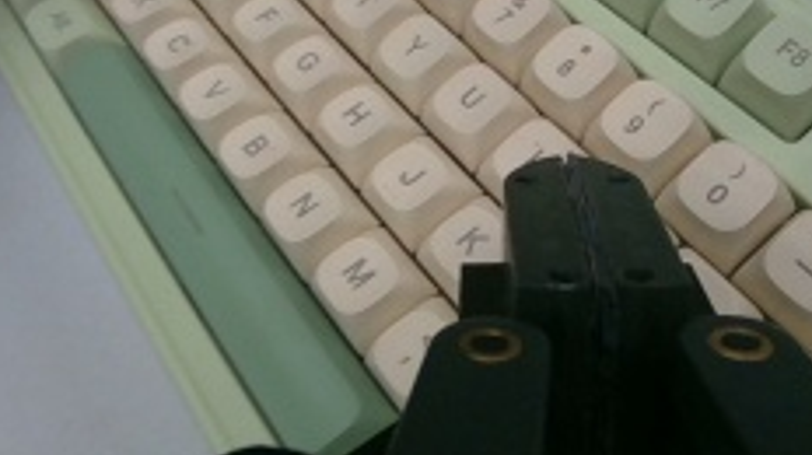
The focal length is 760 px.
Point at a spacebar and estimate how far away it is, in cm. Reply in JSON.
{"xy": [323, 404], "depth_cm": 12.6}
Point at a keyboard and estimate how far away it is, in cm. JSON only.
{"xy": [348, 5], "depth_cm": 16.8}
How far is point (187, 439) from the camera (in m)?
0.155
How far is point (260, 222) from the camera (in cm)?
14.9
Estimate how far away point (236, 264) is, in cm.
14.2
